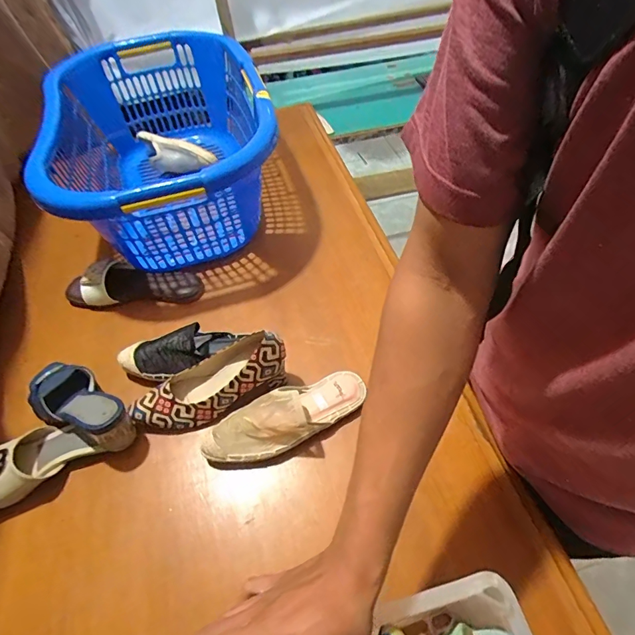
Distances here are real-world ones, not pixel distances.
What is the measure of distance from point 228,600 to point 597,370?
18.18 inches

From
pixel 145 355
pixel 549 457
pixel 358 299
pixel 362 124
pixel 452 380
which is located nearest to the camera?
pixel 452 380

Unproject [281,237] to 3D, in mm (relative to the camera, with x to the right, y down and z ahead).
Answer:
(-72, -159, 831)

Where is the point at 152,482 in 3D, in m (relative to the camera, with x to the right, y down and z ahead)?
(-0.225, 0.225, 0.570)

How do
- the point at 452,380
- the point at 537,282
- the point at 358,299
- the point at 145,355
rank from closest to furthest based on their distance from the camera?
the point at 537,282 < the point at 452,380 < the point at 145,355 < the point at 358,299

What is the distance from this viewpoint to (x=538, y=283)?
29.5 centimetres

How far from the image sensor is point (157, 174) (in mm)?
953

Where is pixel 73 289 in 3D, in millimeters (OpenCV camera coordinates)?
(-439, -50, 752)

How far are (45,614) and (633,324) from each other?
2.125ft

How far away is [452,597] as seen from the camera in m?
0.362

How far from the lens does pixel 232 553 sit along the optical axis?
521 millimetres

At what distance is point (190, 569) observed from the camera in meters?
0.511

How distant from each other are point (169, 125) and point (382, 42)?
0.771 meters

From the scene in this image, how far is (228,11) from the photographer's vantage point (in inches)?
42.13

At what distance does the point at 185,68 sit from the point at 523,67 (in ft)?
3.008

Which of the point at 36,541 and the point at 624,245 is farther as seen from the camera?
the point at 36,541

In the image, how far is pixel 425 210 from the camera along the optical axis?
1.037 feet

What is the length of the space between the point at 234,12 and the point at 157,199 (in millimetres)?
773

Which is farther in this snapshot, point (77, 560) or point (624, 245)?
point (77, 560)

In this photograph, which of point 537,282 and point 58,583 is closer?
point 537,282

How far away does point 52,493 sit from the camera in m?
0.566

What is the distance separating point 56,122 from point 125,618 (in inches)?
30.20

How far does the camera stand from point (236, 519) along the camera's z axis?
545 millimetres
